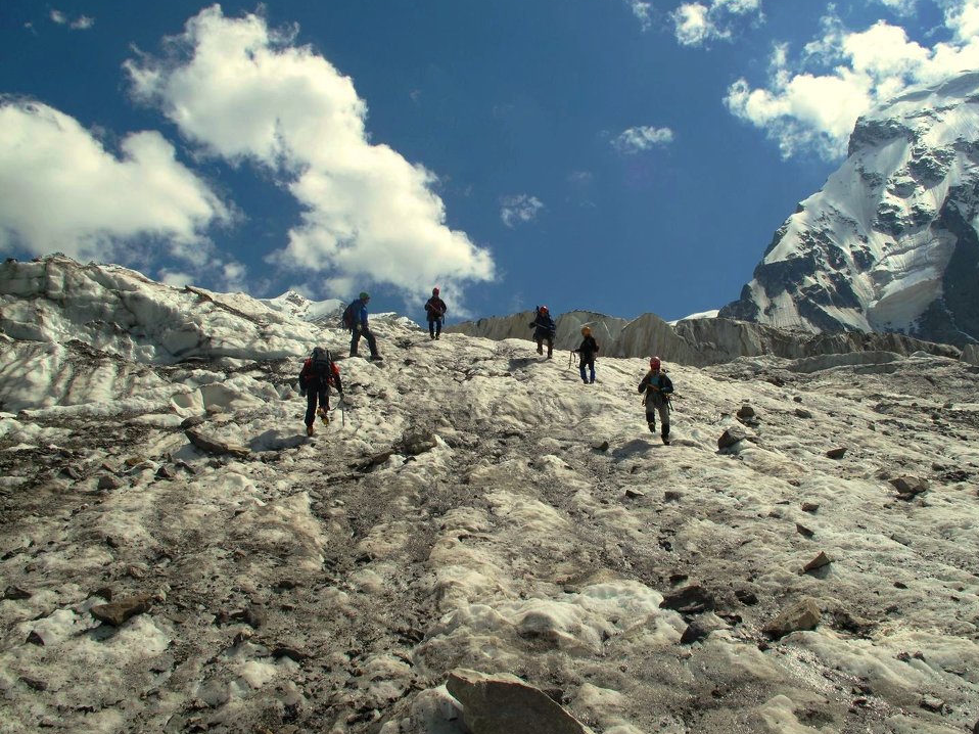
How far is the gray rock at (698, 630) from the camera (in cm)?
720.3
